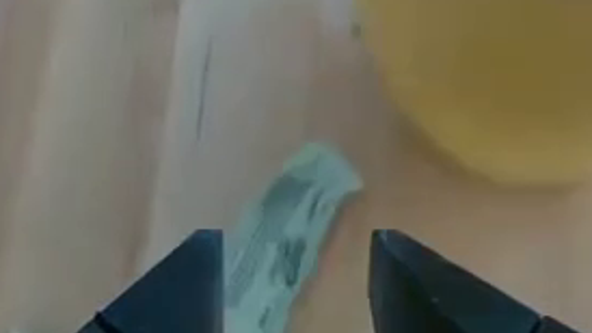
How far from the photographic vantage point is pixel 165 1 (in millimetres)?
231

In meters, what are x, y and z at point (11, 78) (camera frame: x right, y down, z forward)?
(-0.095, -0.029, 0.228)

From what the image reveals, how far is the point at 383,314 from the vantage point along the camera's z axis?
0.100 meters

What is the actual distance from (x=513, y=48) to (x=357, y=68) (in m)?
0.099

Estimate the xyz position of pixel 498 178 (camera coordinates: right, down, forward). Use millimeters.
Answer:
(51, 3, 184)

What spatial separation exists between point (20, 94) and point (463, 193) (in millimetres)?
142

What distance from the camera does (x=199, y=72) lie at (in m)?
0.217

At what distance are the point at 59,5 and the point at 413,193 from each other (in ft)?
0.456

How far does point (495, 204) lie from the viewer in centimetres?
18.4

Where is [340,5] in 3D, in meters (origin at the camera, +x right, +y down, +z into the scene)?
(0.013, -0.050, 0.219)

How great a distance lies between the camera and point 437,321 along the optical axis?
0.269 ft

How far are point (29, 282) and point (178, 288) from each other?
0.431 ft

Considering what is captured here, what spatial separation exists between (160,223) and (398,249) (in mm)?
111

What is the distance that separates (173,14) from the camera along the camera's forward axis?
228 mm

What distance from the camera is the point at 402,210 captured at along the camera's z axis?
18.8 cm

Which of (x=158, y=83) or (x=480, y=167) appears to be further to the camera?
(x=158, y=83)

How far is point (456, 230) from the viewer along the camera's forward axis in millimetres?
183

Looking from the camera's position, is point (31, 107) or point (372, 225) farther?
point (31, 107)

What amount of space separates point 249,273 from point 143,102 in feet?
0.218

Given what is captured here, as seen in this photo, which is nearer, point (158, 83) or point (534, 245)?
point (534, 245)

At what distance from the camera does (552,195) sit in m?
0.183
